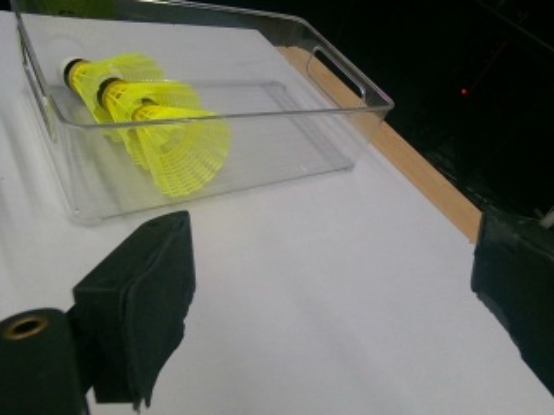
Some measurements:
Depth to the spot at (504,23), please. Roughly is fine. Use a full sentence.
The camera depth at the spot at (504,23) is 915 mm.

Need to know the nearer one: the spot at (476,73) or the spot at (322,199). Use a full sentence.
Of the spot at (476,73) and the spot at (322,199), nearest the camera position is the spot at (322,199).

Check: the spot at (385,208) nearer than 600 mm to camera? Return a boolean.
True

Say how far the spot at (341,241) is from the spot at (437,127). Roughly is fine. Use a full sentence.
The distance from the spot at (341,241) to the spot at (437,127) is 1736 mm.

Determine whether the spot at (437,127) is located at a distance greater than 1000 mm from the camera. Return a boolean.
True

